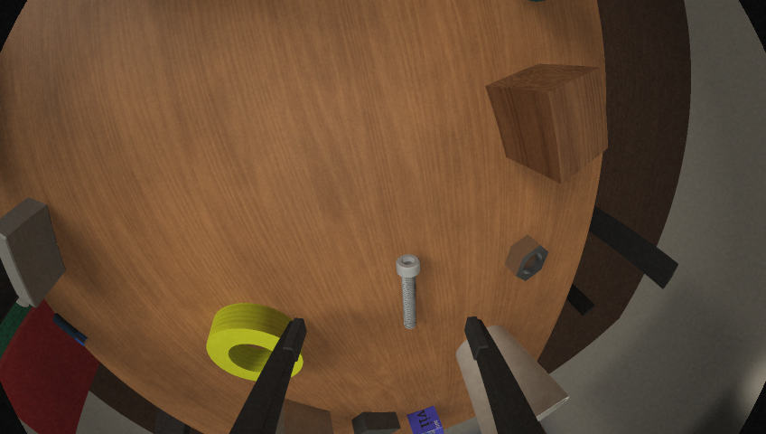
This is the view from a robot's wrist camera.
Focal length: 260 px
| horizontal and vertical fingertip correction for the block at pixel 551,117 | 0.059 metres right, 0.101 metres up |
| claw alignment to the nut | 0.086 metres right, 0.021 metres up |
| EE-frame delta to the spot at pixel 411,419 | 0.034 metres right, 0.234 metres down, 0.055 metres forward |
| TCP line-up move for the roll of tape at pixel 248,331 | 0.070 metres left, 0.000 metres down |
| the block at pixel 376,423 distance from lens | 0.221 metres |
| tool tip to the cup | 0.119 metres |
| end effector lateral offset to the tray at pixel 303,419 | 0.074 metres left |
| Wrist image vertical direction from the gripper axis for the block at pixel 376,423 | down |
